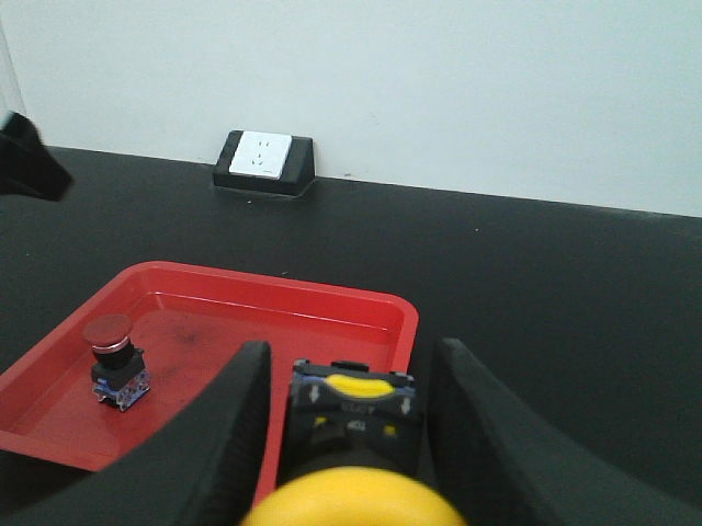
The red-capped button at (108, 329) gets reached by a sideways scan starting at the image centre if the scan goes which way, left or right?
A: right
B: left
B: left

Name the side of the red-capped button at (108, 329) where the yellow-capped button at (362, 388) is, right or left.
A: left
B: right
B: right

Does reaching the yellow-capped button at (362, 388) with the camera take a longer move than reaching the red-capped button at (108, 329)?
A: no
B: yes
A: no

